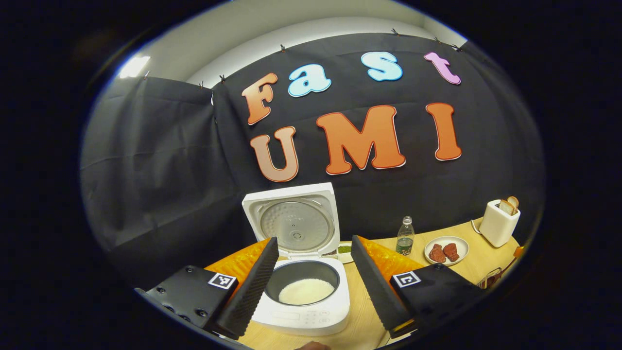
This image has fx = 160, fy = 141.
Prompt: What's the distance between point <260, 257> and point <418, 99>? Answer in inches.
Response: 30.5 inches

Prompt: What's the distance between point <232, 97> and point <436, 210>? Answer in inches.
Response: 59.4 inches

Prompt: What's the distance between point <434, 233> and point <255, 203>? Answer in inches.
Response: 31.2 inches

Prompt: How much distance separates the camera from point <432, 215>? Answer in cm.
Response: About 56.6 centimetres from the camera.

